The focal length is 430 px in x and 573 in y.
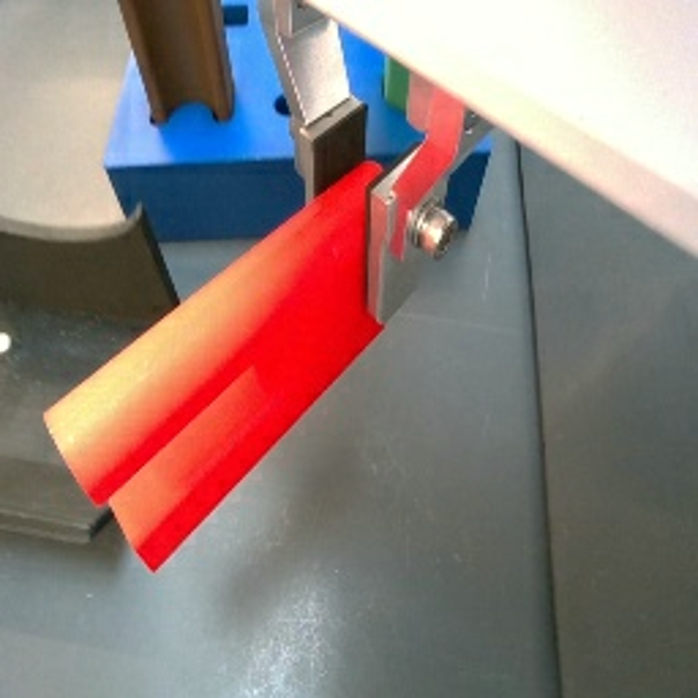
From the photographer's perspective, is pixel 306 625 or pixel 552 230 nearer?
pixel 306 625

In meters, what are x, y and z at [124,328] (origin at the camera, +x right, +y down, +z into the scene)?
(-0.128, -0.009, 0.249)

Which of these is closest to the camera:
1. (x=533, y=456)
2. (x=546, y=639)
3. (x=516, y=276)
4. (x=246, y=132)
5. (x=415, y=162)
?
(x=415, y=162)

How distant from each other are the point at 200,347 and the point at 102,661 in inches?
6.06

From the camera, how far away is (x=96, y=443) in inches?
3.54

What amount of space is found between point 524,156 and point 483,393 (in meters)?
0.15

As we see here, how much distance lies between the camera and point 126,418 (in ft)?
0.30

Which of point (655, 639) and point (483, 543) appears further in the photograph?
point (483, 543)

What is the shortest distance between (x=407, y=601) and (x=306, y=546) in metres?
0.05

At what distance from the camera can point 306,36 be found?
0.11 meters

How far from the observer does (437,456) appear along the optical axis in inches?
8.98

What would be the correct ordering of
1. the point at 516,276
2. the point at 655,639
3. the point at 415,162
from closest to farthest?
the point at 415,162 < the point at 655,639 < the point at 516,276

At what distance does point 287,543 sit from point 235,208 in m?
0.16

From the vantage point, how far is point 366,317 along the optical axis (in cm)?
14.0

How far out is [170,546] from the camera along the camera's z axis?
116 millimetres

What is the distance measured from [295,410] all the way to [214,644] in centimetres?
11.2

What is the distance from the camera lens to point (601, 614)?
0.18m

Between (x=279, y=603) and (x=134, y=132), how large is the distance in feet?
0.71

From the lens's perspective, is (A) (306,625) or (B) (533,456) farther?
(B) (533,456)

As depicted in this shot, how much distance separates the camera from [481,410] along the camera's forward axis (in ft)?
0.79

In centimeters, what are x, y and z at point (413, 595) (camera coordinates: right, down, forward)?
(3.4, 8.8, 20.0)

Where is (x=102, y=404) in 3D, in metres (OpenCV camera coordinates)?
(-0.052, 0.009, 0.092)

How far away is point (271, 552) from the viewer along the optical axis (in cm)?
20.7
